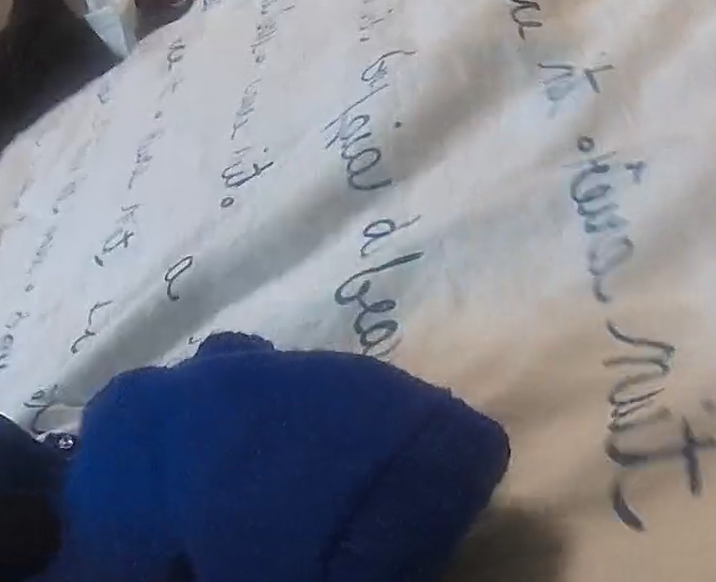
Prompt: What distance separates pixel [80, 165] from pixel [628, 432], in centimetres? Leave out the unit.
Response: 37.4

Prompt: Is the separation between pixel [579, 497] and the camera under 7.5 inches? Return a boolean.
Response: true

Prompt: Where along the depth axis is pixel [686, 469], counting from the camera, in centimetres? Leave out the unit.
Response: 13.2

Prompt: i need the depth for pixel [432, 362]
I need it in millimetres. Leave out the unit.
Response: 184

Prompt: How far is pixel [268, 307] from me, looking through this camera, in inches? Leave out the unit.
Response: 9.3

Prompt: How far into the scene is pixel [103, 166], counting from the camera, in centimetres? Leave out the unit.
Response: 41.2

